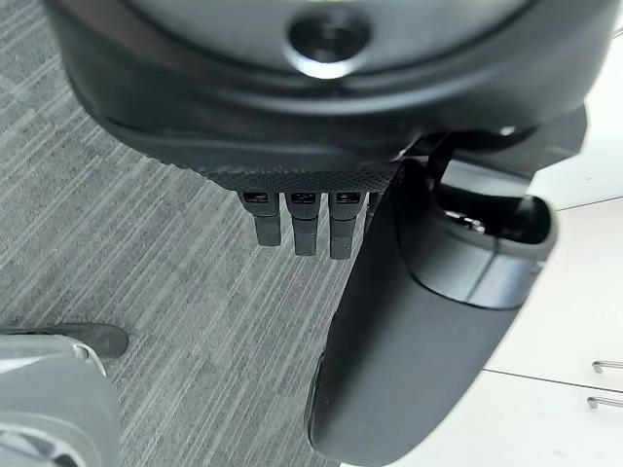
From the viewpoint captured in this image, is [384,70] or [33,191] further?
[33,191]

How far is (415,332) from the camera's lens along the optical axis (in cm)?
5.8

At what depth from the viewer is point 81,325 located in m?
0.445

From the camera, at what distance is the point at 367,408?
6.9 cm

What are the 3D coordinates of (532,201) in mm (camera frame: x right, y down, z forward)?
(43, -9, 61)

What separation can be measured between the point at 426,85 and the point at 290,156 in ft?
0.098

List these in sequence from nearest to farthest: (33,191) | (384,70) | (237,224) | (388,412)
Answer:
(384,70) < (388,412) < (33,191) < (237,224)

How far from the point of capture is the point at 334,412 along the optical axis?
0.074 metres

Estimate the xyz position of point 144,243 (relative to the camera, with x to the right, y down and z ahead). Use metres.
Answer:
(-0.312, -0.001, 0.508)

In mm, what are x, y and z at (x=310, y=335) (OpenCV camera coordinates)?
(-35, 211, 680)

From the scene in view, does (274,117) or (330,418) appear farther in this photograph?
(330,418)

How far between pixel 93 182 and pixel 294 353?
49.1 cm

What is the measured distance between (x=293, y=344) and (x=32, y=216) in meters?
0.499

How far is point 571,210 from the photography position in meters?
0.629

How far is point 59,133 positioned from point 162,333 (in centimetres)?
35.5

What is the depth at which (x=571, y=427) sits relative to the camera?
1.434 feet

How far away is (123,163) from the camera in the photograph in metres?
0.499

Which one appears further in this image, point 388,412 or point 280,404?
point 280,404

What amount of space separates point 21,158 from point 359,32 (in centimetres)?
59.9

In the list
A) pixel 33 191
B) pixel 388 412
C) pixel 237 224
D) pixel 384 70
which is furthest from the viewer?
pixel 237 224

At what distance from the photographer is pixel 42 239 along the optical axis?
434 millimetres

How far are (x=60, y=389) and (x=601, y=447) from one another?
650 mm

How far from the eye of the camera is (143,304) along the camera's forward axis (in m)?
0.499
